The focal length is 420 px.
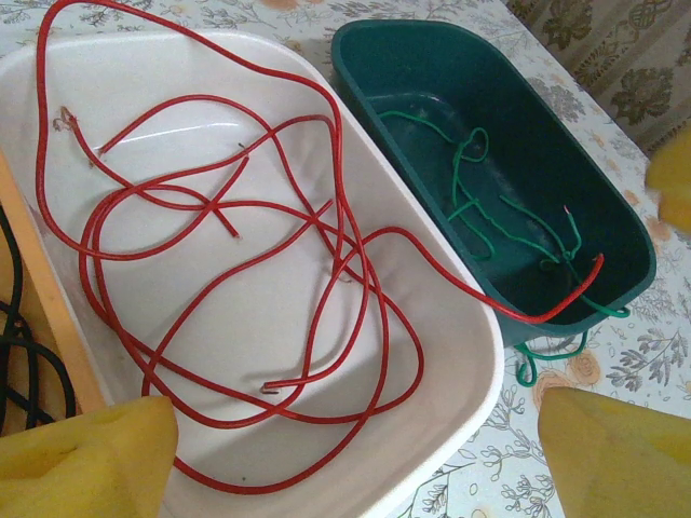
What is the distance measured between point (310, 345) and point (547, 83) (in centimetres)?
44.2

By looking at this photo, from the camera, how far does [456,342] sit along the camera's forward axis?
0.216 metres

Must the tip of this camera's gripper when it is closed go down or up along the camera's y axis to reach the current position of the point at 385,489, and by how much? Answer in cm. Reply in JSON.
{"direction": "down", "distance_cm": 5.5}

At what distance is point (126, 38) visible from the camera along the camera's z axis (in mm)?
207

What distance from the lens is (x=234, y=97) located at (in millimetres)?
260

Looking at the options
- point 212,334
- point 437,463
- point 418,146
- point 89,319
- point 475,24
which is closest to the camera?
point 437,463

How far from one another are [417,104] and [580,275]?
19.4 centimetres

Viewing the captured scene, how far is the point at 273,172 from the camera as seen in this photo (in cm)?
27.5

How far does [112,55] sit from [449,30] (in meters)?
0.238

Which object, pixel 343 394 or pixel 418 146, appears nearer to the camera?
pixel 343 394

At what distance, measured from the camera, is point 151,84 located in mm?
232

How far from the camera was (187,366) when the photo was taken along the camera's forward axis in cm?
20.0

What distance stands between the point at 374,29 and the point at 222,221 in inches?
6.71

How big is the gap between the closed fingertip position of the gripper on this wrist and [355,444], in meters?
0.128

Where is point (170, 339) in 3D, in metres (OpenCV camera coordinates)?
(-0.087, 0.039, 0.203)

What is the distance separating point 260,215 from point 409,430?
14.8 centimetres

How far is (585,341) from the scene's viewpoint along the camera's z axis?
0.976ft

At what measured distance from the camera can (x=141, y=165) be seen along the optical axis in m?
0.242

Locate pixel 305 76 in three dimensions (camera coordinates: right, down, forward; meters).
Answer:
(-0.026, -0.107, 0.244)

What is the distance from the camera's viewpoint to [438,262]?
0.696ft

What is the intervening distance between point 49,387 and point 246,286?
98 millimetres

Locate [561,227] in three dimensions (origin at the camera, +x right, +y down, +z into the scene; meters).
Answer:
(0.166, -0.025, 0.326)

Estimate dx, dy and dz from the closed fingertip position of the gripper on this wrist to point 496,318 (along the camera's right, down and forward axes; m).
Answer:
(0.067, -0.006, 0.104)

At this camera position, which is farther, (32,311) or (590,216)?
(590,216)

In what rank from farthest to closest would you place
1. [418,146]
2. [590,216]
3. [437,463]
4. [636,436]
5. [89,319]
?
[418,146] > [590,216] > [89,319] > [437,463] > [636,436]

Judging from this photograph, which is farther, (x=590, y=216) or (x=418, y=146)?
(x=418, y=146)

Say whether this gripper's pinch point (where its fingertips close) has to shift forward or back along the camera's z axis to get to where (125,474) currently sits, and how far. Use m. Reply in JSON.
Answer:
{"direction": "back", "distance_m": 0.018}
